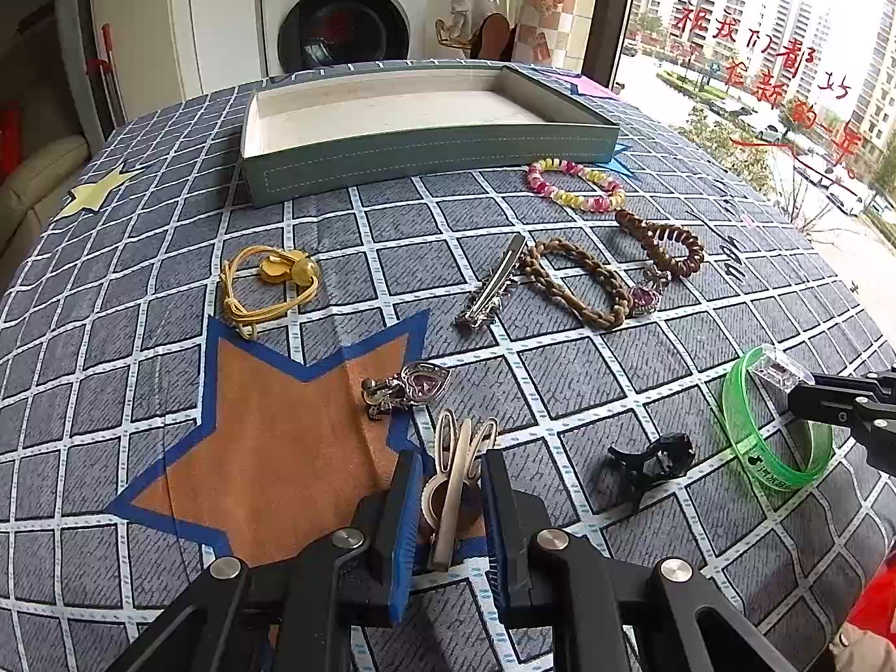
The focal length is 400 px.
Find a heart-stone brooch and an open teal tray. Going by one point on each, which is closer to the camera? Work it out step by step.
Heart-stone brooch: pixel (409, 389), depth ≈ 14.8 cm
Open teal tray: pixel (422, 167), depth ≈ 25.1 cm
Compare the depths: 14.8 < 25.1
Answer: heart-stone brooch
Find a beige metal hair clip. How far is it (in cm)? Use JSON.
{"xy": [458, 493], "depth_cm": 12.2}
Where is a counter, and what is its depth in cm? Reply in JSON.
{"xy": [122, 330], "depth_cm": 15.9}
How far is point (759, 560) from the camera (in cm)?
11.6
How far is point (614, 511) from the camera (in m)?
0.130
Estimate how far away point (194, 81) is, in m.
0.925
